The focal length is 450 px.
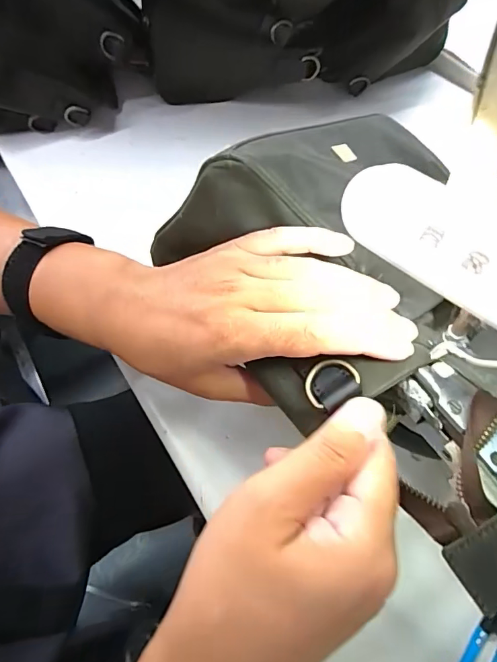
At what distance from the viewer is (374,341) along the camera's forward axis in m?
0.23

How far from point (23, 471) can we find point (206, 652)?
340 millimetres

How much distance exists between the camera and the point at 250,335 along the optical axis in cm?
22.6

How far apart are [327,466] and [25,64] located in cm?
51.3

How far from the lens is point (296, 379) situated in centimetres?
24.6

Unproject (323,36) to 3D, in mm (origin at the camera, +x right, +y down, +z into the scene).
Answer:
(94, -369, 547)

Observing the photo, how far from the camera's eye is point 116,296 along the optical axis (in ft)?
0.86

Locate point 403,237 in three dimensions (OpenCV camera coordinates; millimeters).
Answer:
(44, -27, 126)

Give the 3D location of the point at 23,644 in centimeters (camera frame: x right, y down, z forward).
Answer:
(-19.1, 26.7, 40.1)

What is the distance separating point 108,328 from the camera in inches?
10.33

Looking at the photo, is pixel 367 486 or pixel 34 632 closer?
pixel 367 486

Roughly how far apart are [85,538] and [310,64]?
56.4 cm

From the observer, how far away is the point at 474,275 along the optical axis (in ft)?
0.39

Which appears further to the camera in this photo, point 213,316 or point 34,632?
point 34,632

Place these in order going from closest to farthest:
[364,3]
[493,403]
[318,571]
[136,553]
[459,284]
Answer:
[459,284], [318,571], [493,403], [136,553], [364,3]

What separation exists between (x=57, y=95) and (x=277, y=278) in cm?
41.2

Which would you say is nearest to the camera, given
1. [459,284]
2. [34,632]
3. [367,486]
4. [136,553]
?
[459,284]

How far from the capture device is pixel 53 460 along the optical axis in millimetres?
455

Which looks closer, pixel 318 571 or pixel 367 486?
pixel 318 571

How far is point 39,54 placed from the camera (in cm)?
46.0

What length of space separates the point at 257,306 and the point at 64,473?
328mm

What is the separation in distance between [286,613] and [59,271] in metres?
0.22

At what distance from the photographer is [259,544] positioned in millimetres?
172
